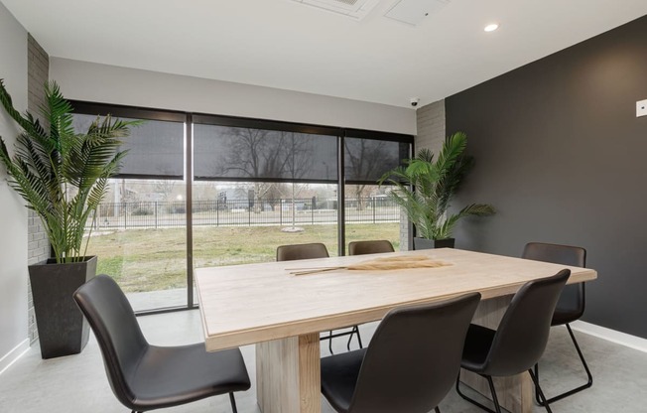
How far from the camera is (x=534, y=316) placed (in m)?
1.36

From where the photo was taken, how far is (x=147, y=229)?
355cm

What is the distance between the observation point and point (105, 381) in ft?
7.17

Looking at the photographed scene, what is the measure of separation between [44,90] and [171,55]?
1.21 meters

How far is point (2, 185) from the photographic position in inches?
92.1

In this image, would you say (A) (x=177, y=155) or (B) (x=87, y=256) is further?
(A) (x=177, y=155)

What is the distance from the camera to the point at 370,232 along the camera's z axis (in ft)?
15.8

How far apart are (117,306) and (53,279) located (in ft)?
5.05

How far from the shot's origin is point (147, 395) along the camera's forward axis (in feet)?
3.98

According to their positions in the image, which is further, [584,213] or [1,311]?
[584,213]

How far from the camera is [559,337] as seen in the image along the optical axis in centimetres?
283

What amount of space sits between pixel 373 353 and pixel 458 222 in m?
3.77

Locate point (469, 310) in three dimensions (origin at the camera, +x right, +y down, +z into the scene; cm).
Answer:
(50, 36, 110)

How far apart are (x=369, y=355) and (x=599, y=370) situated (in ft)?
7.62

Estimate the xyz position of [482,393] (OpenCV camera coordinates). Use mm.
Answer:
(986, 1157, 1981)

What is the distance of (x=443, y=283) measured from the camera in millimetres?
1574

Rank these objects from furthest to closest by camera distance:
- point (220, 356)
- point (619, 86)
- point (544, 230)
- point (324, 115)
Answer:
point (324, 115) > point (544, 230) > point (619, 86) > point (220, 356)

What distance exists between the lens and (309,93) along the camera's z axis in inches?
166

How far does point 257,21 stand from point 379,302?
7.84 feet

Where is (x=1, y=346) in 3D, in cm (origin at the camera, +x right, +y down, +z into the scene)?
(-230, 100, 228)

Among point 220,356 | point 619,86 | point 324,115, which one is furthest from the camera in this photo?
point 324,115

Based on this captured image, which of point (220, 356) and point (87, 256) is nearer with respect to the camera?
point (220, 356)

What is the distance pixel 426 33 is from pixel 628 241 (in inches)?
97.5
